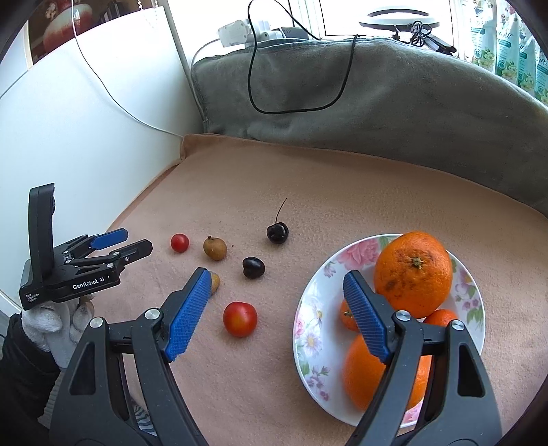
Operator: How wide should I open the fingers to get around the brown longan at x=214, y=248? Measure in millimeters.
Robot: Around 30mm.
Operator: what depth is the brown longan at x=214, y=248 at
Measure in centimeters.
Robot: Around 23.8cm.
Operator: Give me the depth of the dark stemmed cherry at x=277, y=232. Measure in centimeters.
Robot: Around 23.8cm.
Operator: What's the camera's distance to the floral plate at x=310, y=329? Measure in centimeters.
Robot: Around 15.1cm.
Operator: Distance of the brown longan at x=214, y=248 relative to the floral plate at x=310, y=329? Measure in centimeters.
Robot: Around 14.2cm.
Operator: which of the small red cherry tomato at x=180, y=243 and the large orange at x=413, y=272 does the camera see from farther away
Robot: The small red cherry tomato.
